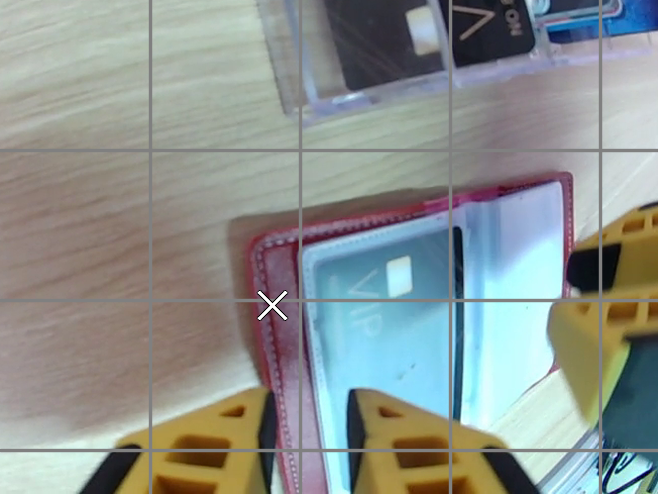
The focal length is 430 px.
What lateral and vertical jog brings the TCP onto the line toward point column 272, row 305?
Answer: 0.4 in left and 0.2 in up to line up with point column 272, row 305.
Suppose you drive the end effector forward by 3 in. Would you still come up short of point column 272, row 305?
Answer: no
